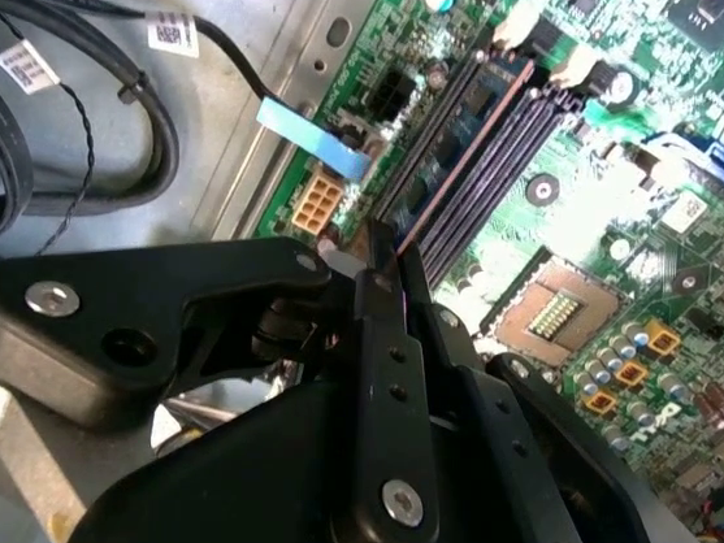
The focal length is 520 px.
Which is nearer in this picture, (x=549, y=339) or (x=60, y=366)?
(x=60, y=366)

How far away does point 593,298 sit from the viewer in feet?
0.655

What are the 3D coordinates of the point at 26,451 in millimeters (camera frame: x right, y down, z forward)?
(-43, 23, 66)

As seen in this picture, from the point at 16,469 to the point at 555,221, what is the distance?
0.171m

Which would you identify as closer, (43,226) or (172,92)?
(172,92)

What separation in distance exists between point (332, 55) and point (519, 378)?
0.115m

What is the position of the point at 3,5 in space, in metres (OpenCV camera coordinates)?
(-0.094, -0.069, 0.133)

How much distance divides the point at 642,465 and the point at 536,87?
0.198 meters

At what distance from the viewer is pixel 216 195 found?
0.189 m

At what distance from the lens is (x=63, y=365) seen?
64mm

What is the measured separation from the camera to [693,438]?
24.3 centimetres

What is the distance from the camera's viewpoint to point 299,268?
111 millimetres

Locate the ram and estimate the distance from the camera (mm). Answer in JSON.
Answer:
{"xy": [464, 155], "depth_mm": 165}

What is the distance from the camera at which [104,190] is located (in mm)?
184

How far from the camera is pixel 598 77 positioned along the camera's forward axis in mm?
144

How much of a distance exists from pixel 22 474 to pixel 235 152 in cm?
13.4

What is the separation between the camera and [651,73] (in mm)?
161

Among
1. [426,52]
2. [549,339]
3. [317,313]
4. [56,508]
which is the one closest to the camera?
[56,508]
